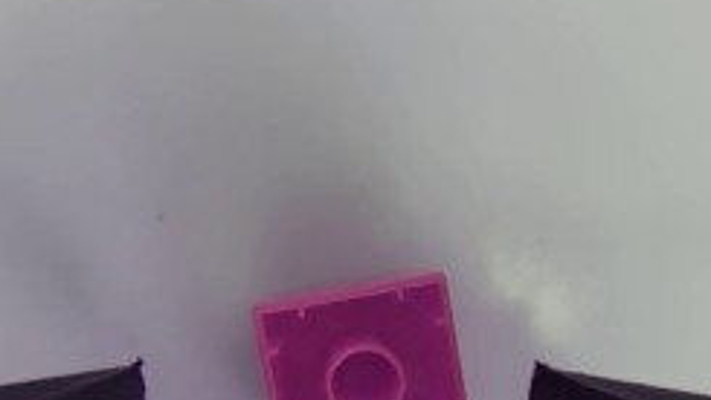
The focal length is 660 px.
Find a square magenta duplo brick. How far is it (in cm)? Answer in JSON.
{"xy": [355, 343], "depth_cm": 10.5}
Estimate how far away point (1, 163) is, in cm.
12.5
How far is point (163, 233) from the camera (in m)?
0.125
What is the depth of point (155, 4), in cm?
12.7
